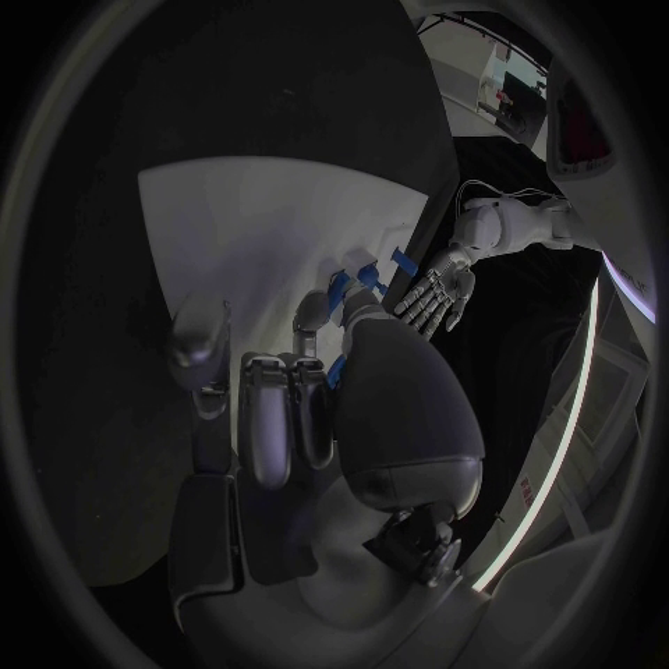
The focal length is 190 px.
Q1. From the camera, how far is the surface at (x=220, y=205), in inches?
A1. ~2.4 inches

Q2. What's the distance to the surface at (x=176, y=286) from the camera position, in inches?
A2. ~2.5 inches

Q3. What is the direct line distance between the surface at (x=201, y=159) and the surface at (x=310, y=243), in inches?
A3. ~3.1 inches

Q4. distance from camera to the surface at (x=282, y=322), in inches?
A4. ~5.8 inches

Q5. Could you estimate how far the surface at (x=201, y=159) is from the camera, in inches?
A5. ~1.8 inches

